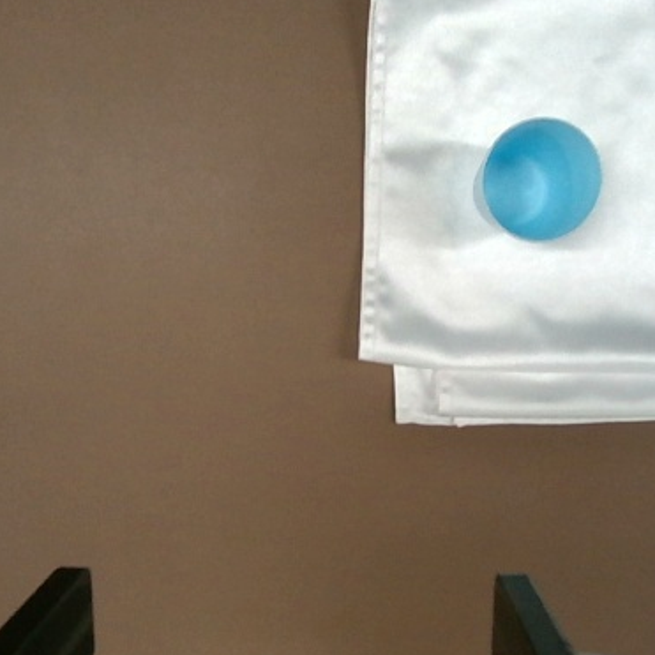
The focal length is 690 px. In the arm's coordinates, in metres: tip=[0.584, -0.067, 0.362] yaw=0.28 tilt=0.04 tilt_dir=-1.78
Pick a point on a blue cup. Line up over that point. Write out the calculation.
Blue cup: pixel (541, 179)
Where the gripper would land: (332, 370)
Error right in the picture ≈ 0.156 m
Error up in the picture ≈ 0.139 m
Picture right, in the arm's axes = (cos(yaw), sin(yaw)) = (cos(0.28), sin(0.28)) = (0.961, 0.276)
Picture up, in the arm's axes = (-sin(yaw), cos(yaw)) = (-0.276, 0.961)
Move = error right × picture right + error up × picture up = 0.156 × (0.961, 0.276) + 0.139 × (-0.276, 0.961) = (0.112, 0.177) m
Goal = tip + move = (0.584, -0.067) + (0.112, 0.177) = (0.696, 0.110) m
Length of the move = √(0.112² + 0.177²) = 0.209 m
Lined up already (within 0.02 m)? 0.209 ≥ 0.02, so no
